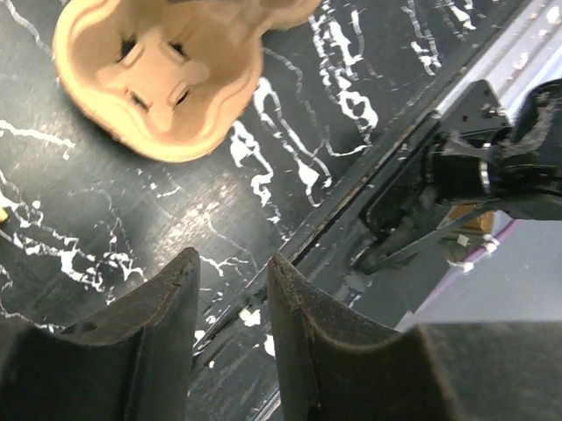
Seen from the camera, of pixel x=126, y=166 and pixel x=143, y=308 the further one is pixel x=126, y=166.
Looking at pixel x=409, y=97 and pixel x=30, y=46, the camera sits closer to pixel x=30, y=46.
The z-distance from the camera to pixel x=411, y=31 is 360 mm.
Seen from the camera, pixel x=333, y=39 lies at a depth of 320 mm.
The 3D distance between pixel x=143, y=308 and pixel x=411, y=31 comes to 364 mm.
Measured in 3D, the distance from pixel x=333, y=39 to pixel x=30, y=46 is 225 mm.
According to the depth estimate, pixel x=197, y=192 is 269 mm from the camera.
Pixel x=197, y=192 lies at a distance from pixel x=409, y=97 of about 219 mm.
